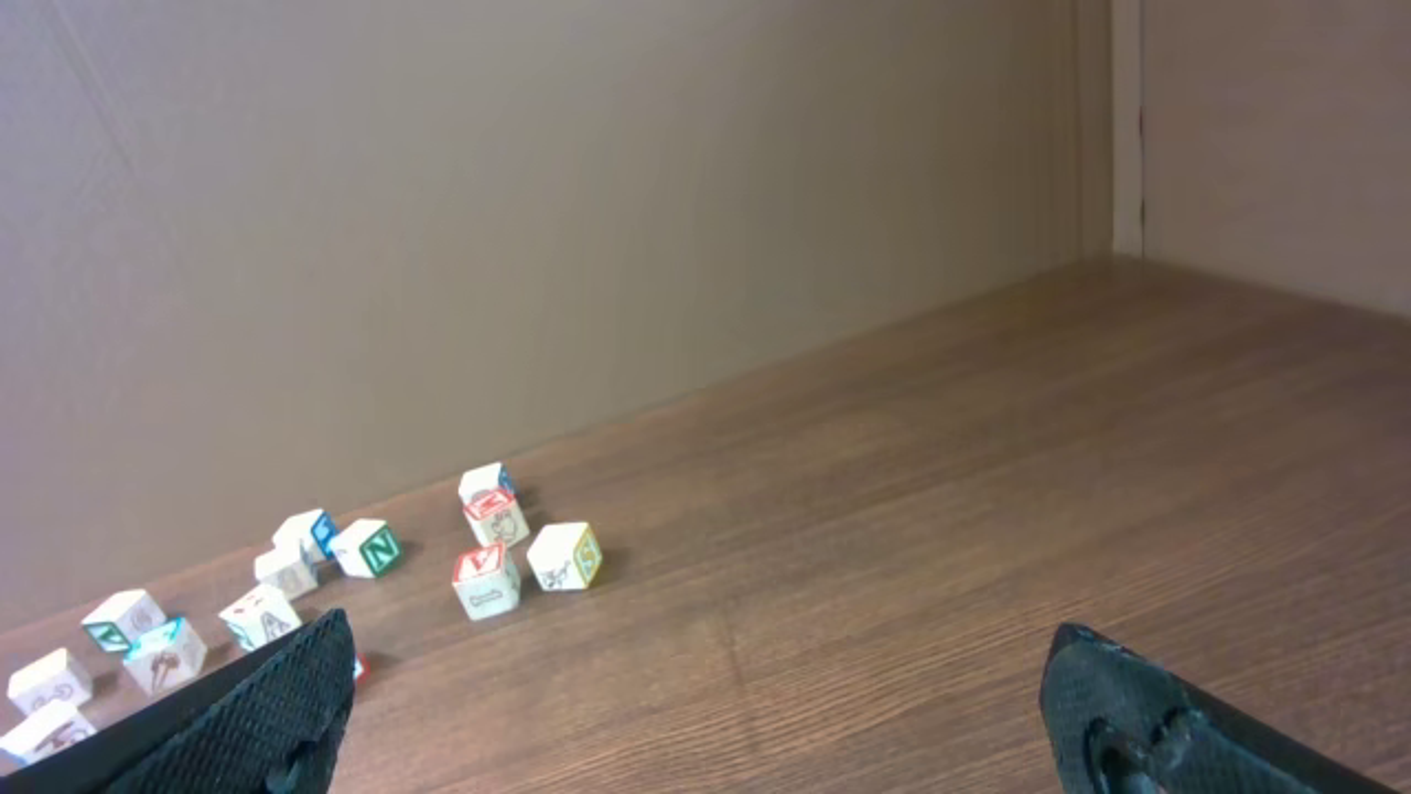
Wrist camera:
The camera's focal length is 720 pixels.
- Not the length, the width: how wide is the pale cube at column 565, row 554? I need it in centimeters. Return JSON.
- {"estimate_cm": 4.3}
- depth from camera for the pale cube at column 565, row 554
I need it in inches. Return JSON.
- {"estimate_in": 16.7}
